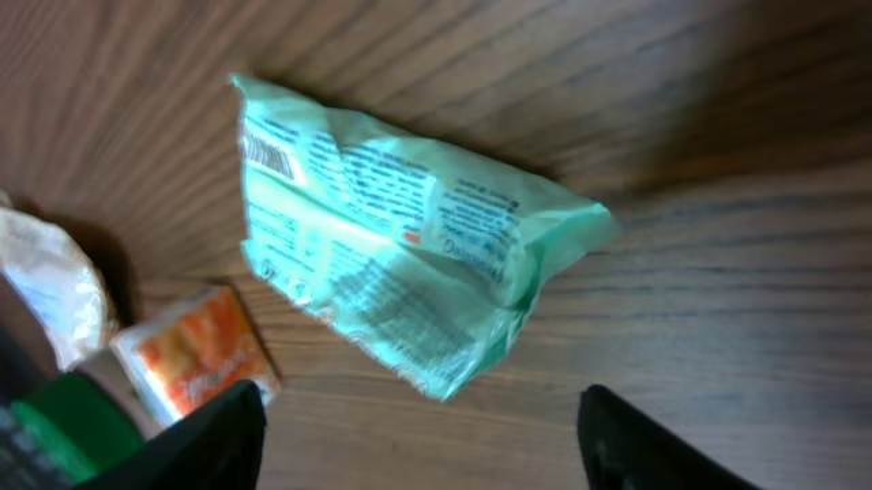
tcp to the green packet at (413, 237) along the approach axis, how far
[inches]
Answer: 1.7 in
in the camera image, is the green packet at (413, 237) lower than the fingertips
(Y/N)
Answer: N
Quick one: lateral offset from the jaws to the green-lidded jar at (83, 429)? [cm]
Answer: left by 16.2 cm
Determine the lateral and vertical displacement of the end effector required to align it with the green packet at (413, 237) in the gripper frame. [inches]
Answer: left by 0.2 in / up by 0.8 in
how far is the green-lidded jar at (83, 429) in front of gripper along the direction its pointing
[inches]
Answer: 3.0 in
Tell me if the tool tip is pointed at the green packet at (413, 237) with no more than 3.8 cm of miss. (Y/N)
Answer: Y
